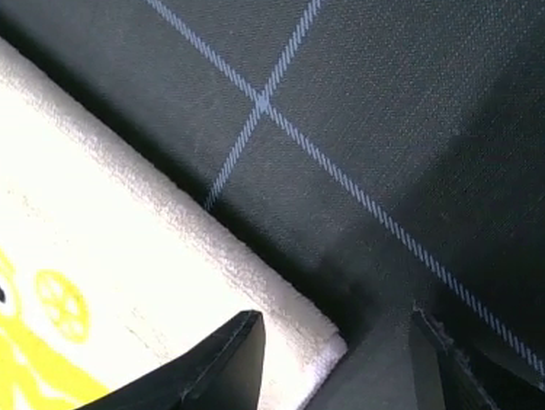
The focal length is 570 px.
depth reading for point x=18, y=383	28.0 cm.
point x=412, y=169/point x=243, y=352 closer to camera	Point x=243, y=352.
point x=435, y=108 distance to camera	13.0 cm.
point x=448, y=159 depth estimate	13.1 cm.
